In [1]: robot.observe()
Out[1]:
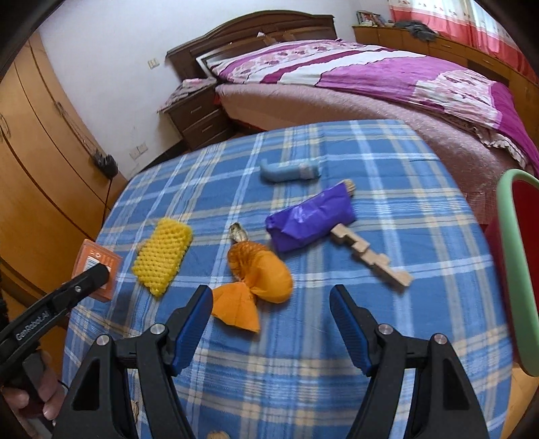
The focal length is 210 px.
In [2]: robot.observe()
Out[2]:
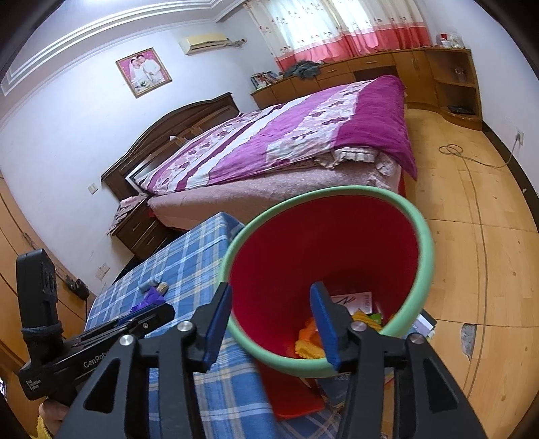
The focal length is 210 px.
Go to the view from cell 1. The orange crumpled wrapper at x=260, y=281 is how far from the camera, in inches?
5.6
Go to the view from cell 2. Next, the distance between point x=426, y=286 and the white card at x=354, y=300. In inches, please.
10.7
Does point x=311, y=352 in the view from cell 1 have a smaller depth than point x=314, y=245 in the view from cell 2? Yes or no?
Yes.
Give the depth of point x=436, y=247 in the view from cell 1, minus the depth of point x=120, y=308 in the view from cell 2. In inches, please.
-9.7
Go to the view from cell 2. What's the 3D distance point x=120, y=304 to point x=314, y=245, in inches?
18.8
